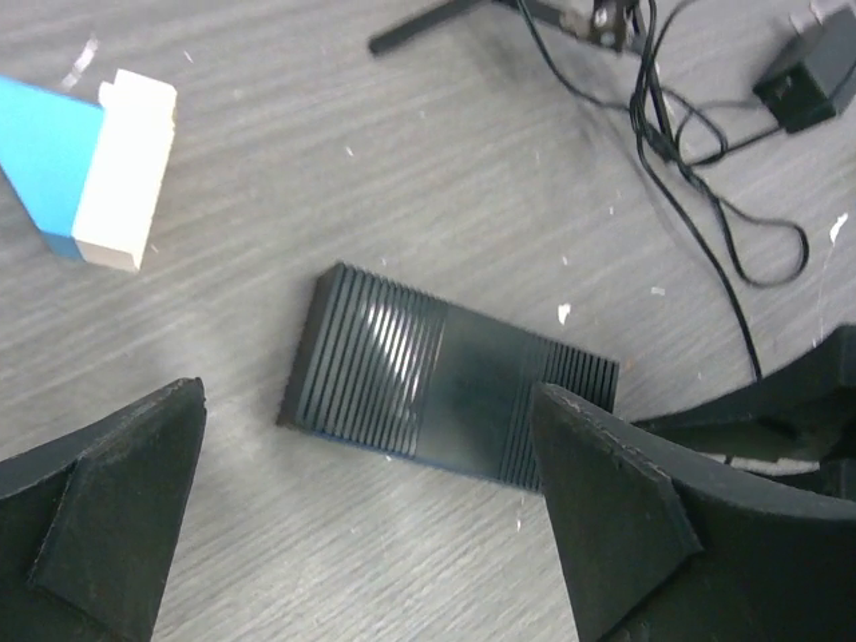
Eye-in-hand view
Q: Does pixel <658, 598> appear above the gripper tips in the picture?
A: no
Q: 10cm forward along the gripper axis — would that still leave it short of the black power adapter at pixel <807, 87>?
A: yes
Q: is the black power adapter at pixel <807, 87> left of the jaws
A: no
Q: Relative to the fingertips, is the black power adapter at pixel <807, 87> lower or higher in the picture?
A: higher
